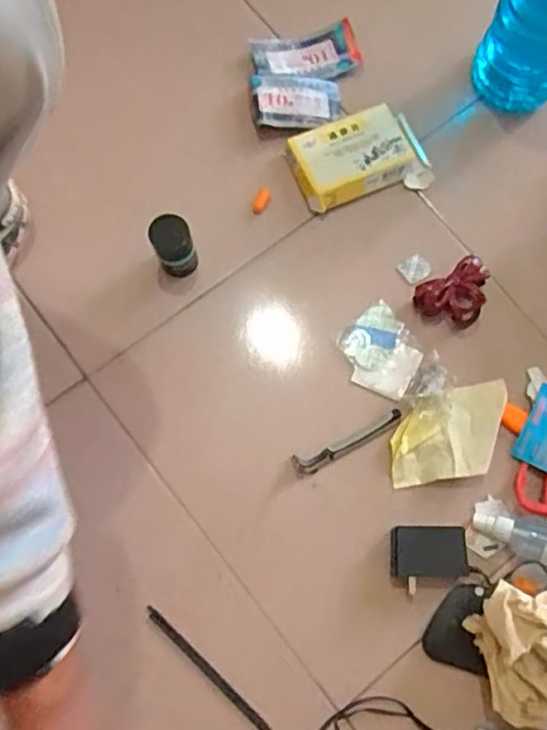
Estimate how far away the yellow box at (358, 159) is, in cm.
67.2
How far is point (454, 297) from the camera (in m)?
0.62
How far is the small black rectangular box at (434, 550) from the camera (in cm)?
58.4
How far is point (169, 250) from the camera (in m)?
0.60
